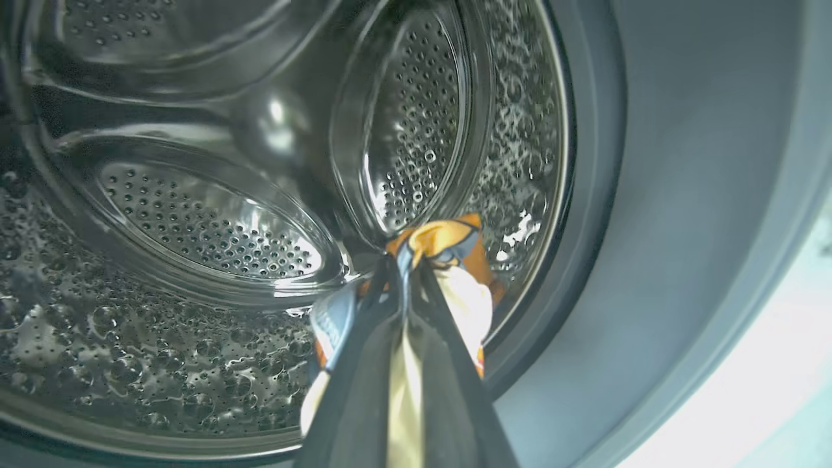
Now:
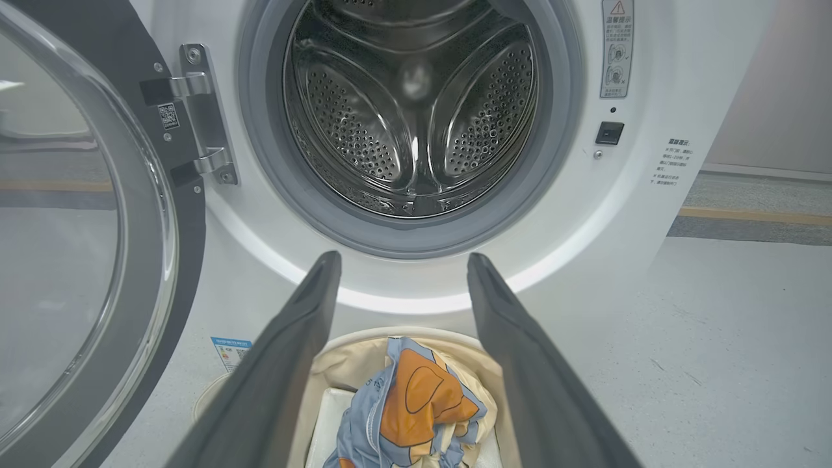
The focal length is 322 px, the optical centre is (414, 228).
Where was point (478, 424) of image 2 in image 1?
out of view
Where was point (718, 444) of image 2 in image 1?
out of view
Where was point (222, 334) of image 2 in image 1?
out of view
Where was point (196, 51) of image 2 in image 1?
out of view
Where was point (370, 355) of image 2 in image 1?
out of view
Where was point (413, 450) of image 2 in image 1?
out of view
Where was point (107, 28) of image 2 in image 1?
out of view
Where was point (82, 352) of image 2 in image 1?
out of view
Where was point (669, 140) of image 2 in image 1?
out of view
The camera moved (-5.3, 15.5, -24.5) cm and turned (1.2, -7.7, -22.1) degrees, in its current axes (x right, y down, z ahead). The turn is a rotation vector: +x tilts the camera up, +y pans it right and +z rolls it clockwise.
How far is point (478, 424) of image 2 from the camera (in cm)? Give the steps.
Same point in image 1: out of view, so can't triangulate
Depth: about 37.6 cm
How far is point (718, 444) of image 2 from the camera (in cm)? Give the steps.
Same point in image 1: out of view, so can't triangulate
Depth: about 53.4 cm
